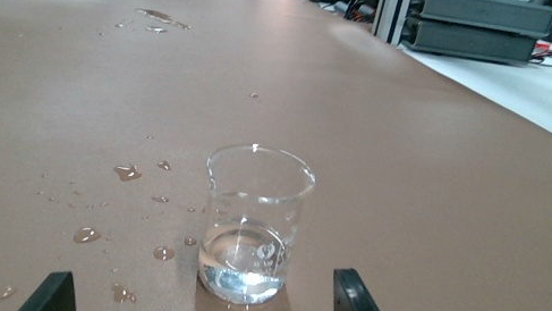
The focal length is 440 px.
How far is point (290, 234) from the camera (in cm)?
20.2
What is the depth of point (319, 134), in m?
0.400
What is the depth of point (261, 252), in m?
0.196
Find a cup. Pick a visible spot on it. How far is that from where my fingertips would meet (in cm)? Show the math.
Where the fingertips would meet: at (206, 275), depth: about 16.4 cm
Cup: at (261, 184), depth: about 22.2 cm
Ahead = object depth - fingertip depth = 22.2 - 16.4 = 5.8 cm
Right of the fingertips: about 2.4 cm
Down from the fingertips: about -2.5 cm
Total distance = sqrt(ahead^2 + right^2 + down^2) = sqrt(5.8^2 + 2.4^2 + (-2.5)^2) = 6.8 cm
